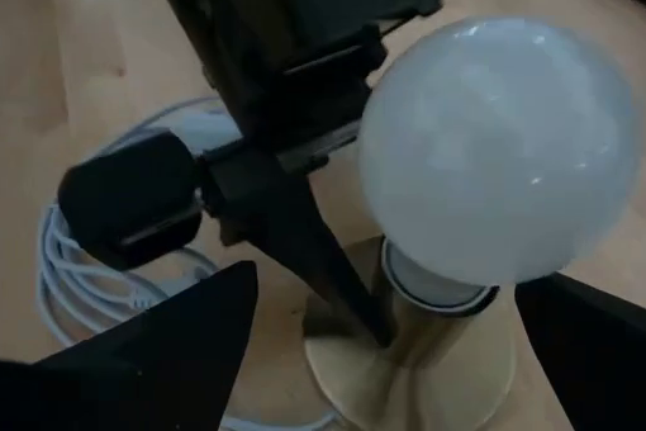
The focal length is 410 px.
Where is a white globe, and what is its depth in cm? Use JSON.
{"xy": [500, 135], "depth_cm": 7.2}
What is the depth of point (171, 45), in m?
0.323
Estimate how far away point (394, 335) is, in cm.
15.6
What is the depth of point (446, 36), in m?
0.078
